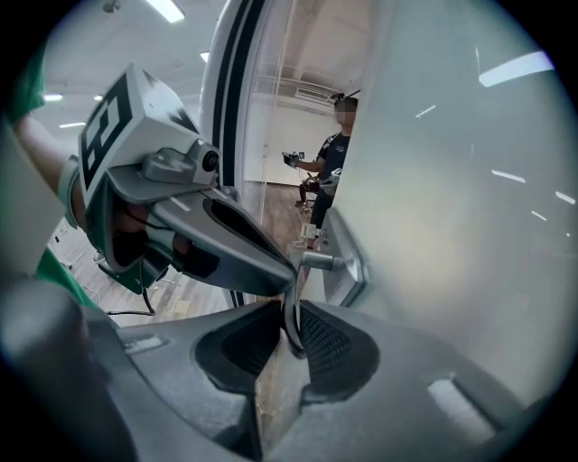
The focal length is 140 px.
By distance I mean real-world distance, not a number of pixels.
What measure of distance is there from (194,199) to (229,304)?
0.452m

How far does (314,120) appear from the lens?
11.699 feet

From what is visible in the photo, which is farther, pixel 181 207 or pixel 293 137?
pixel 293 137

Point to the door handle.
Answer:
(319, 263)

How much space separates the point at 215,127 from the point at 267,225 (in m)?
2.198

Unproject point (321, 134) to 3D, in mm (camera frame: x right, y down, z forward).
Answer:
(981, -2990, 3738)

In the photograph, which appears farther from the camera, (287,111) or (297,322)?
(287,111)

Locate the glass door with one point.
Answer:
[452, 180]

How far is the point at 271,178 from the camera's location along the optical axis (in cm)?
432.3

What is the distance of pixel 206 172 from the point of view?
0.382ft

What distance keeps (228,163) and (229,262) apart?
19.7 cm

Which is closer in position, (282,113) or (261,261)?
(261,261)

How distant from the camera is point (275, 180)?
4.358 metres

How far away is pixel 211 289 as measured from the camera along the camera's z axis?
111.4cm

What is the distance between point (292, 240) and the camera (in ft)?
6.857

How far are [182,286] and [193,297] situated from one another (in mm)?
182

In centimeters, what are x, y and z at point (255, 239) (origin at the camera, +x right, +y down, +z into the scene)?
(-3.4, 0.9, 12.8)

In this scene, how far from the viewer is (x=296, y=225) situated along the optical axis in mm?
2497

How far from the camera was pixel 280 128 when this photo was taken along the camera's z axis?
3.683 m
